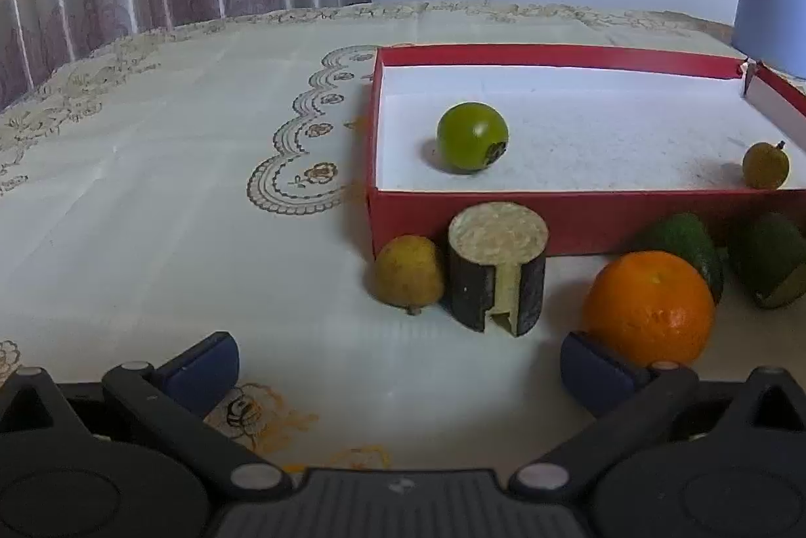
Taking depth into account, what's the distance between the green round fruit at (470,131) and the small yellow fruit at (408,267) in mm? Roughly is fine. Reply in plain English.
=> About 93 mm.
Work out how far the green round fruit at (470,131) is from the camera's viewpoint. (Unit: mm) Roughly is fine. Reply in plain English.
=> Close to 235 mm.
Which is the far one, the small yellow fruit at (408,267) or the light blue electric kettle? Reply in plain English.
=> That would be the light blue electric kettle.
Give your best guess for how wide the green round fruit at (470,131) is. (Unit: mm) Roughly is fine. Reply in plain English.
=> 36 mm, roughly.
